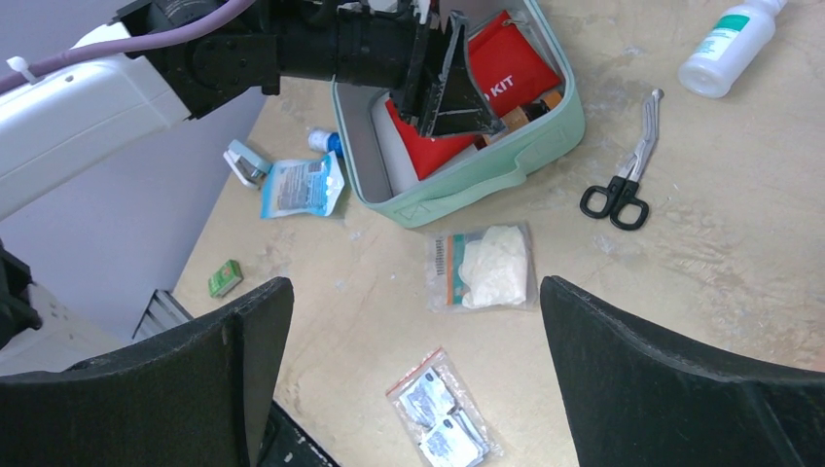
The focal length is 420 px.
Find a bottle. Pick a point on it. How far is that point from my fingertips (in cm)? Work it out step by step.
Where the fingertips would meet: pixel (415, 283), depth ≈ 15.0 cm
Bottle: pixel (743, 31), depth ≈ 35.6 cm
Forward = object depth - fingertip depth = 35.6 - 15.0 = 20.6 cm
Right of the fingertips ≈ 27.8 cm
Down from the fingertips ≈ -19.3 cm
Straight-line distance = sqrt(forward^2 + right^2 + down^2) = sqrt(20.6^2 + 27.8^2 + (-19.3)^2) = 39.6 cm
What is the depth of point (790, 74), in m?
0.369
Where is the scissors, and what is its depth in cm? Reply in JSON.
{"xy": [620, 192], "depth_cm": 41.2}
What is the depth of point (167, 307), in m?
0.730
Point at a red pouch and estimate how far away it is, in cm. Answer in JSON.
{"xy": [514, 75], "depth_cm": 47.2}
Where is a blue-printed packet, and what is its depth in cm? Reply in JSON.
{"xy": [304, 184], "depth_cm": 61.5}
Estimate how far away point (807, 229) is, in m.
0.338
